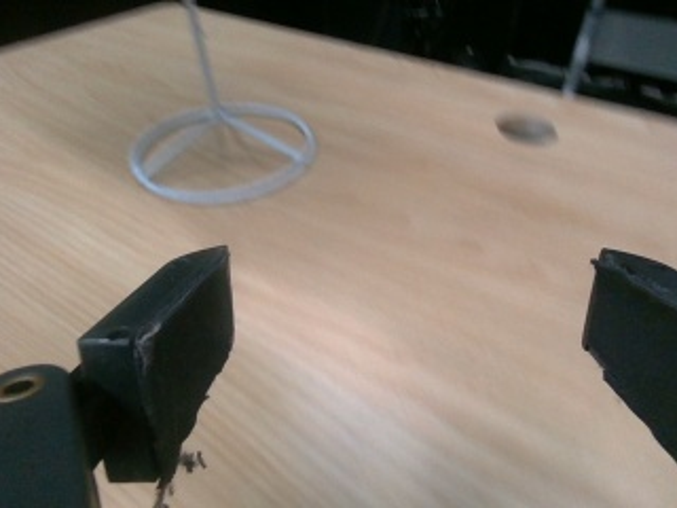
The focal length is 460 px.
(1) Point to the counter, then give the depth in cm. Format: JSON
Solution: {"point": [527, 130], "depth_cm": 38}
(2) How far away does point (322, 68) sit from the point where this was shot (cm)? Round it. Format: JSON
Solution: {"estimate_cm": 49}
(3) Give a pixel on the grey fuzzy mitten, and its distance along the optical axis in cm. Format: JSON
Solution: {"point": null, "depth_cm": null}
